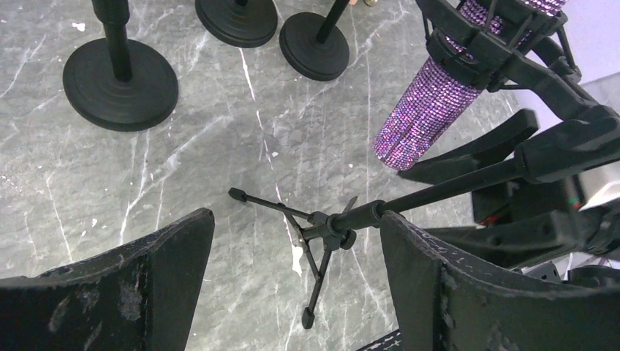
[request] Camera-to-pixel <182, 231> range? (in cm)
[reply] approx. 11.3 cm
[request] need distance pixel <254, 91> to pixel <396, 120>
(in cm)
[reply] approx. 24.8 cm
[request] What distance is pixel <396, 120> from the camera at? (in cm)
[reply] approx. 22.0 cm
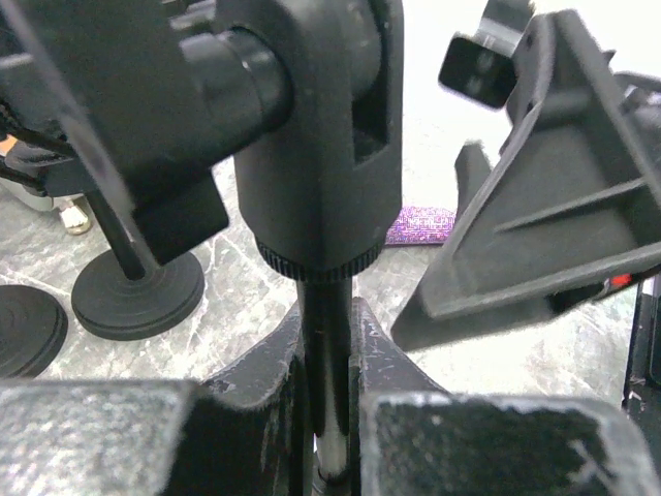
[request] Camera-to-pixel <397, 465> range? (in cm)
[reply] approx. 3.1 cm
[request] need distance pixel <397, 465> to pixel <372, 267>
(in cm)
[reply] approx. 42.7 cm
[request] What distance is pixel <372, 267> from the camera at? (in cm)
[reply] approx. 45.6 cm
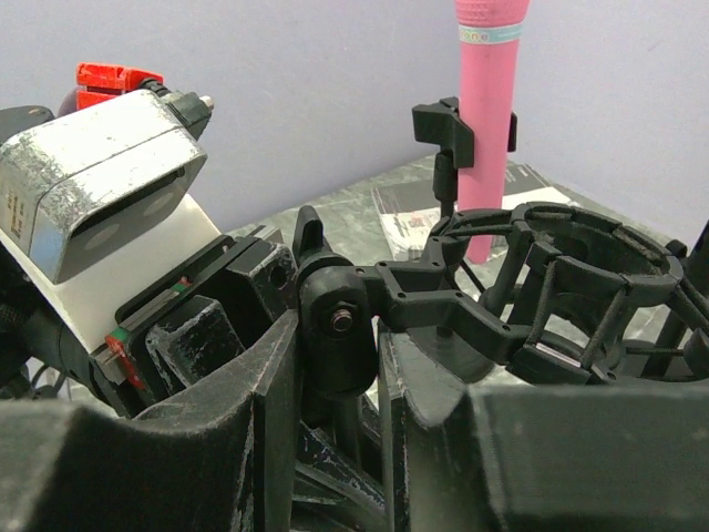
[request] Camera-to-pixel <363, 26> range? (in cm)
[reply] approx. 68.9 cm
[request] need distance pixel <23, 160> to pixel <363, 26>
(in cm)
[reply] approx. 66.6 cm
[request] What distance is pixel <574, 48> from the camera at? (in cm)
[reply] approx. 63.1 cm
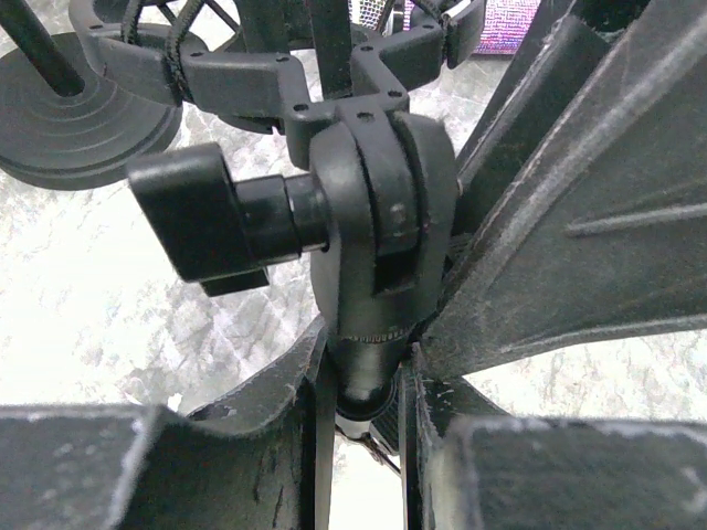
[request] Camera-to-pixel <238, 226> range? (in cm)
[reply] approx. 7.2 cm
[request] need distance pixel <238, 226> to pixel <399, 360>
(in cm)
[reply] approx. 5.4 cm
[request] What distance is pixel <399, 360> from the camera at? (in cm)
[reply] approx. 10.9 cm
